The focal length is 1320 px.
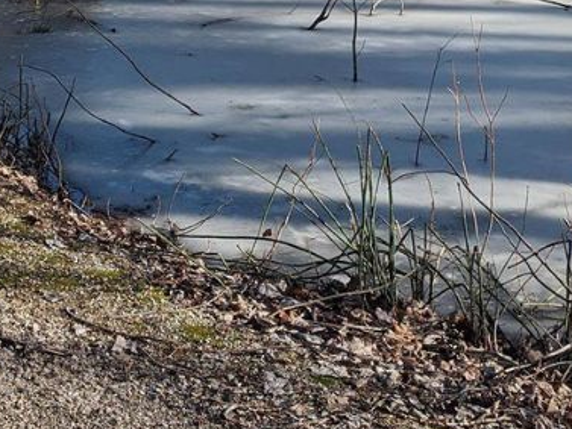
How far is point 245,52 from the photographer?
329 inches

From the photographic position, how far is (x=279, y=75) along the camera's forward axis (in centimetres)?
796

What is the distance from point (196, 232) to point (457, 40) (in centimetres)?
324

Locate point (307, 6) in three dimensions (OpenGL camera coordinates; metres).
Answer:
(0.14, 1.44, -9.31)

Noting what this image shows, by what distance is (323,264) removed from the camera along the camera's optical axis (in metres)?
5.34

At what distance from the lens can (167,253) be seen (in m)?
5.44

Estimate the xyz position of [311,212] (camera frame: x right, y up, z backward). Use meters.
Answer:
(0.11, 0.00, -5.73)

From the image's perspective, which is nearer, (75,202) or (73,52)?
(75,202)

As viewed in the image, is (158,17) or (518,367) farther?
(158,17)

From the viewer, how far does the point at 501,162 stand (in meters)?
6.69

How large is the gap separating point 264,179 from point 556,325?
5.21 ft

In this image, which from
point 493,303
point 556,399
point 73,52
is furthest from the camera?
point 73,52

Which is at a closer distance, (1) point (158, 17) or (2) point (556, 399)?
(2) point (556, 399)

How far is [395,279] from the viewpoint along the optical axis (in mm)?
5221

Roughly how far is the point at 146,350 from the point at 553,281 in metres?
1.98

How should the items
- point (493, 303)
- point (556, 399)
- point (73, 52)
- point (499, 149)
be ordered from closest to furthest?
point (556, 399) < point (493, 303) < point (499, 149) < point (73, 52)

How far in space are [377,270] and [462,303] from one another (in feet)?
1.15

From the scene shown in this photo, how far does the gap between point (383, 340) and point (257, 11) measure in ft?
15.8

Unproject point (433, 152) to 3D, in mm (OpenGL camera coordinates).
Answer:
(735, 309, -6779)

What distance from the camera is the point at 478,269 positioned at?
5377 mm

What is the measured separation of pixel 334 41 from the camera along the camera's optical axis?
8580mm

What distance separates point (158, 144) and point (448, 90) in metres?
1.75

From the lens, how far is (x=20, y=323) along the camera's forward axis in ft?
14.7
